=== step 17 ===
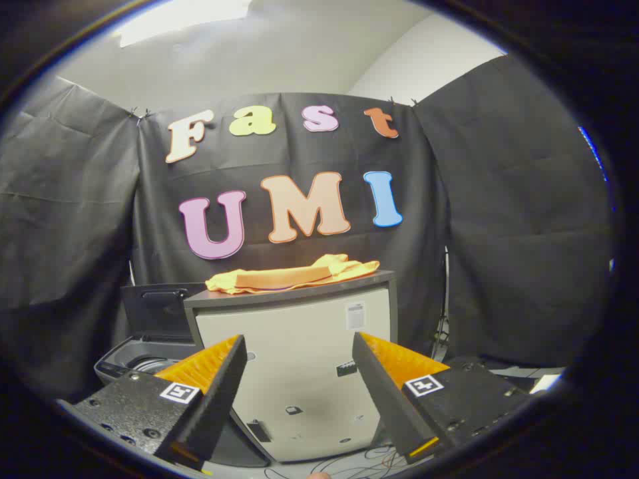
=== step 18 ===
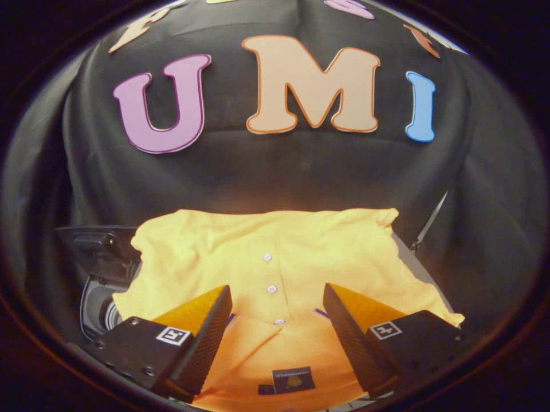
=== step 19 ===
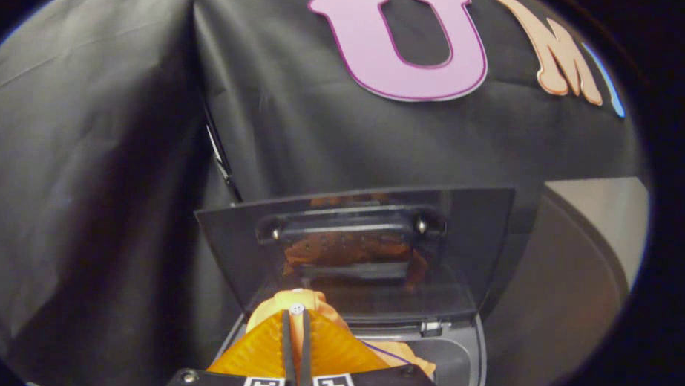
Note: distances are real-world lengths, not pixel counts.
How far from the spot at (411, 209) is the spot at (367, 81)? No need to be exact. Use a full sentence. The direct distance between the spot at (367, 81) and the spot at (411, 209) works out to 30 cm.
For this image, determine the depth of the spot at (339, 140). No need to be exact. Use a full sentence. The spot at (339, 140) sits 45 cm from the camera.
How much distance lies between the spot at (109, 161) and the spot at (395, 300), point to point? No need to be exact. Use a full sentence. Taking depth into account, the spot at (109, 161) and the spot at (395, 300) are 42 cm apart.
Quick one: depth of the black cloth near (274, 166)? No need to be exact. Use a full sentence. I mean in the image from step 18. The distance between the lens and the black cloth near (274, 166) is 51 cm.
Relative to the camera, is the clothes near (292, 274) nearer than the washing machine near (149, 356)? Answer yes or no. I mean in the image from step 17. yes
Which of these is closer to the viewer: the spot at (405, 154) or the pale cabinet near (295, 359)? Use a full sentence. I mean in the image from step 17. Of the spot at (405, 154) and the pale cabinet near (295, 359), the shallower in depth is the pale cabinet near (295, 359).
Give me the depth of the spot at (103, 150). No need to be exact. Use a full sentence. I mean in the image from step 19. The spot at (103, 150) sits 19 cm from the camera.
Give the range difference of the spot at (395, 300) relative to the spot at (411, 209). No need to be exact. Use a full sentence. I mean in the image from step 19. Along the depth axis, the spot at (395, 300) lies beyond the spot at (411, 209) by 5 cm.
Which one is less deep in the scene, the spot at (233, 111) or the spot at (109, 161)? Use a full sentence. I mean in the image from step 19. For the spot at (233, 111) versus the spot at (109, 161), closer to the camera is the spot at (109, 161).
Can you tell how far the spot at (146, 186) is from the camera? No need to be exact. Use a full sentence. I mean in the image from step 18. The spot at (146, 186) lies at roughly 50 cm from the camera.
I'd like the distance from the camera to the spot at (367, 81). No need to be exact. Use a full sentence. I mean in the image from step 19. From the lens, the spot at (367, 81) is about 39 cm away.
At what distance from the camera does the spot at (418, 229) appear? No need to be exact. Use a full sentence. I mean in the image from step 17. The camera sees the spot at (418, 229) at a depth of 105 cm.
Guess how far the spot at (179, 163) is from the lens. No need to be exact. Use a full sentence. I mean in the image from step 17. The spot at (179, 163) sits 84 cm from the camera.
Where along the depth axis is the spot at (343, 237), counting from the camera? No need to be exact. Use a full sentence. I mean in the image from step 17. The estimated depth of the spot at (343, 237) from the camera is 97 cm.
